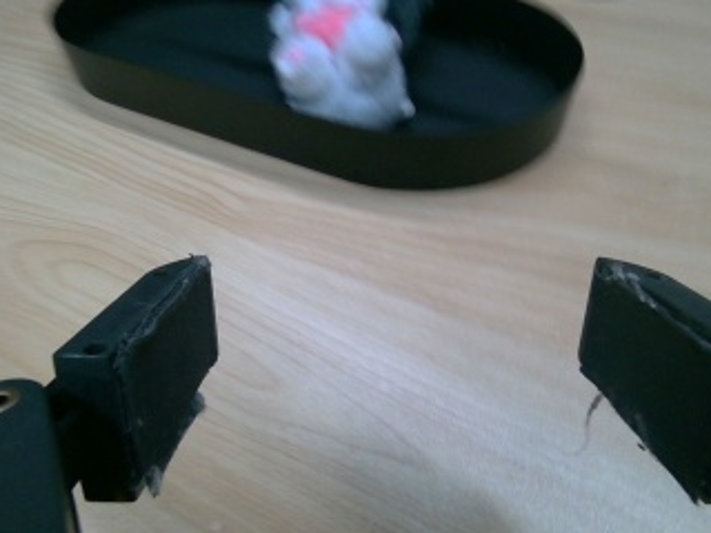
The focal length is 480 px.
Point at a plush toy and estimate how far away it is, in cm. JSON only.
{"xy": [338, 47], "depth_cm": 18.8}
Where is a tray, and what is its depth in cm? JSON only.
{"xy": [167, 56], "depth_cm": 28.5}
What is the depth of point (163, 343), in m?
0.07
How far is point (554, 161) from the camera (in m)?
0.22
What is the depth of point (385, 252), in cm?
18.2
